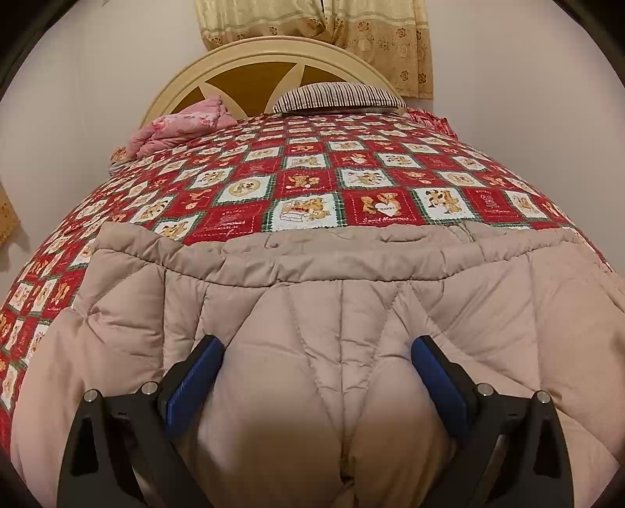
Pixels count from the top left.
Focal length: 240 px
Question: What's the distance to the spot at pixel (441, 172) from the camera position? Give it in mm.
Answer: 373 mm or so.

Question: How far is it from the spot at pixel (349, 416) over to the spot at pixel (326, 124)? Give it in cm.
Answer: Straight line: 88.0 cm.

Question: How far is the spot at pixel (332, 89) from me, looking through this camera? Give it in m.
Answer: Roughly 0.923 m.

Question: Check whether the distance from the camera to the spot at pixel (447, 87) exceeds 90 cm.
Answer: Yes

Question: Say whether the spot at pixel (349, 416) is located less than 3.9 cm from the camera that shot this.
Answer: No

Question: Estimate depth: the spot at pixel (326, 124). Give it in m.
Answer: It's about 0.751 m away.

